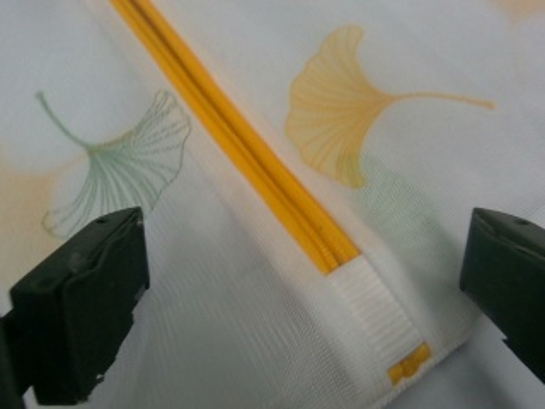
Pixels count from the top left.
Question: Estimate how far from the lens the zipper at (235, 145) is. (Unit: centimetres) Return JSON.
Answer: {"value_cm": 10.1}

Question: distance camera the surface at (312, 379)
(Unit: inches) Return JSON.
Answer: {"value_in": 3.1}

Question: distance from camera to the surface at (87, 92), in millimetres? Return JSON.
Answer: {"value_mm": 113}

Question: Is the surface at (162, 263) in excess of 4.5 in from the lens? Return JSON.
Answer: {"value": false}

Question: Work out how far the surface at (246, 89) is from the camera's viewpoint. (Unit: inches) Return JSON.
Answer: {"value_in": 4.9}

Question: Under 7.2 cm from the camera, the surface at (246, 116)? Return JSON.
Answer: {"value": false}

